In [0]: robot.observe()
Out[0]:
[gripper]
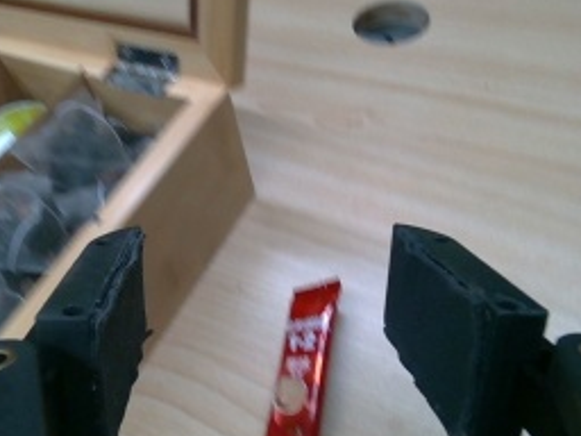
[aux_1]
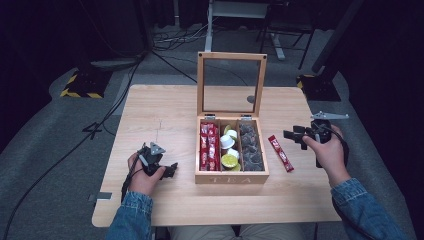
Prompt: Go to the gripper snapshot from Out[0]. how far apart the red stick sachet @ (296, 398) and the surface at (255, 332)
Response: 1.6 inches

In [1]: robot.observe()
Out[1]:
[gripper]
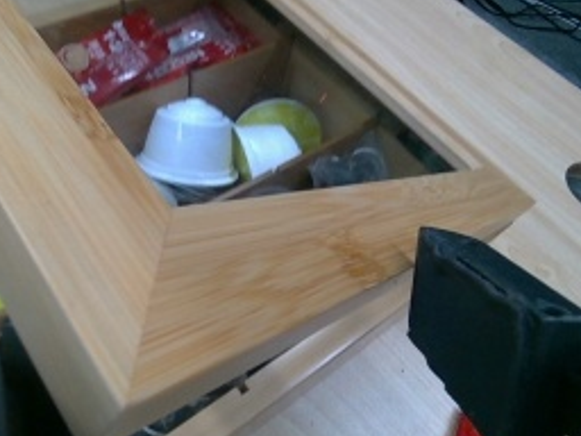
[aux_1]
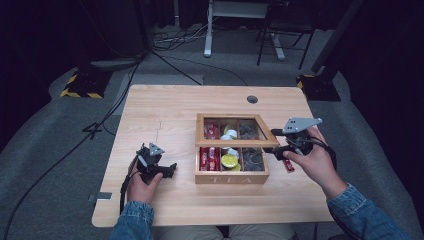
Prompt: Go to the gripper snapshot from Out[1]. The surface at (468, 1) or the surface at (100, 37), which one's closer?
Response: the surface at (100, 37)

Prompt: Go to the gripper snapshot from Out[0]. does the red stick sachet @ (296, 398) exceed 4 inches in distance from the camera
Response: yep

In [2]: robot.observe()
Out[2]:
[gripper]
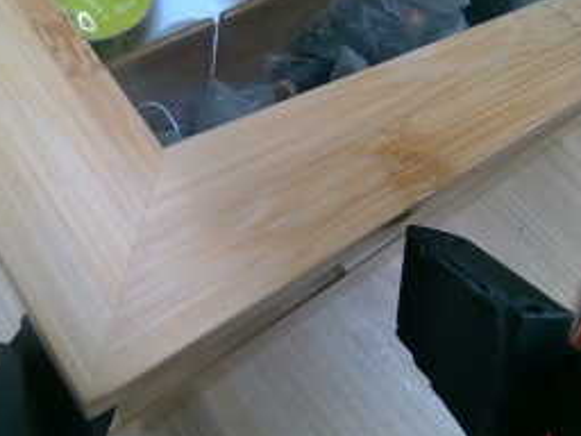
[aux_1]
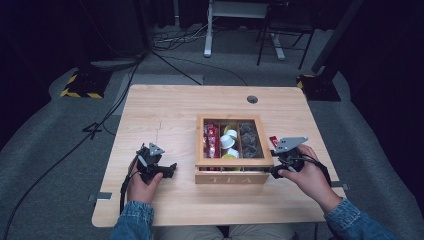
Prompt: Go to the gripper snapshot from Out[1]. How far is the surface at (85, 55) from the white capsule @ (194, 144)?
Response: 3.4 inches

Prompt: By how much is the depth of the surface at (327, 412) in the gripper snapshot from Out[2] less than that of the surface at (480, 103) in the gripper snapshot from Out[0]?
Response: 4.6 inches

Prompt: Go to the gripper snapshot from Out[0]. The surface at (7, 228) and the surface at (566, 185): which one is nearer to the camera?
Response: the surface at (7, 228)

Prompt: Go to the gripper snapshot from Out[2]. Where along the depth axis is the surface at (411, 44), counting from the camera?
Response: 6.4 inches

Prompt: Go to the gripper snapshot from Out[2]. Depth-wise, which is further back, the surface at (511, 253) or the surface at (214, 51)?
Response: the surface at (511, 253)

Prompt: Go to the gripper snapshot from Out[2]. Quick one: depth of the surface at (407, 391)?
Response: 7.2 inches

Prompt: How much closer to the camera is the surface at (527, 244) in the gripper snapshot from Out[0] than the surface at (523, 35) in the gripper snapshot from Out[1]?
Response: 57.7 inches

